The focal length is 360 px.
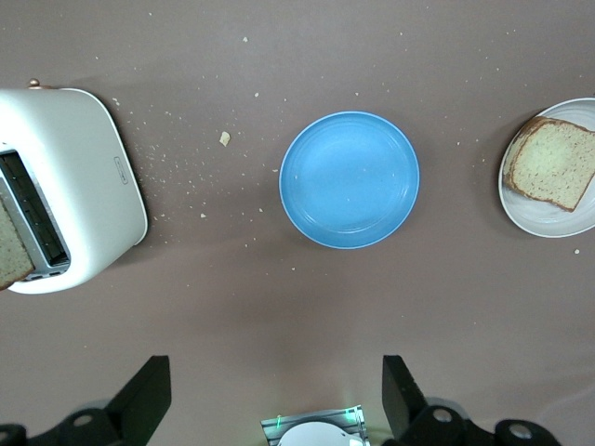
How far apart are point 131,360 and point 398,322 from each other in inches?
18.81

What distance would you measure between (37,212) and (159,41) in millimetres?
261

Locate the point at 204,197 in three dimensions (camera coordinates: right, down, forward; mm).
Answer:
(-145, -44, 540)

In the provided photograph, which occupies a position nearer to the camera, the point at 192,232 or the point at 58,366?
the point at 192,232

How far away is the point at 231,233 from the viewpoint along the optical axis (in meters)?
0.560

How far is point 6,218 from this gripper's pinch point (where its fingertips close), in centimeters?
38.0

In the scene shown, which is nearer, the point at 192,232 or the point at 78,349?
the point at 192,232

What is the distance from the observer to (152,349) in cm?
63.4

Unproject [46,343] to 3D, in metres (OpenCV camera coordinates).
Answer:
(-0.449, 0.205, 0.628)

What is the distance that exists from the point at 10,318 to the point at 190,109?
0.483 m

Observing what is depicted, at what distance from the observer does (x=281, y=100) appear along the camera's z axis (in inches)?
19.43

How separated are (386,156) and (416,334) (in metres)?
0.319

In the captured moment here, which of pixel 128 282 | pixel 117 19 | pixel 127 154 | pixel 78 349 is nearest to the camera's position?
pixel 117 19

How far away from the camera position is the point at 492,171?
52.7cm

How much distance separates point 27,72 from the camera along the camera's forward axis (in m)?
0.481

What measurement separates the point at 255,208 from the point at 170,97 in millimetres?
194

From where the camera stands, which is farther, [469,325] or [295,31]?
[469,325]

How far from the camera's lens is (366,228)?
548 millimetres

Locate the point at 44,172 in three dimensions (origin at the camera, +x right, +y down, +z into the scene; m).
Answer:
(-0.262, -0.056, 0.365)

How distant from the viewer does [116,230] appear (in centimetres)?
45.1

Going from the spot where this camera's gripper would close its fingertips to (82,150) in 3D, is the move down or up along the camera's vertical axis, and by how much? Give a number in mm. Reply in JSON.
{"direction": "up", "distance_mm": 150}

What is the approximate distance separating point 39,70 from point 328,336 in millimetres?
584

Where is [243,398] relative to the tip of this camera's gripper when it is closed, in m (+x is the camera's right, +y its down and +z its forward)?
(-0.098, 0.259, 0.507)

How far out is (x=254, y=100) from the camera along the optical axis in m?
0.493

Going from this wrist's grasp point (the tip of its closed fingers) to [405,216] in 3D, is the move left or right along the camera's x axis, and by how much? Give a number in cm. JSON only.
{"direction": "right", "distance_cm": 16.4}

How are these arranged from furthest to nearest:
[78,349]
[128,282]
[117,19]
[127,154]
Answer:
[78,349] > [128,282] > [127,154] > [117,19]

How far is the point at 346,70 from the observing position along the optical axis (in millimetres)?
481
